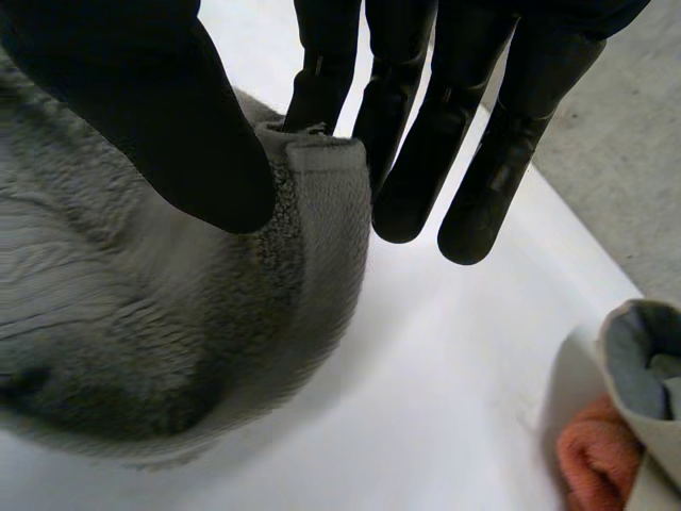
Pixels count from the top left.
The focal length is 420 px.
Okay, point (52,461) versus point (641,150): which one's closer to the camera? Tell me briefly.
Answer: It's point (52,461).
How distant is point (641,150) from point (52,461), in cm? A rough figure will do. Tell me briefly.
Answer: Looks like 62 cm.
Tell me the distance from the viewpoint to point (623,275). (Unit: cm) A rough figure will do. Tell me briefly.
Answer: Looks like 54 cm.
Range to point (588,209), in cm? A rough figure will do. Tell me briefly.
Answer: Depth: 56 cm.
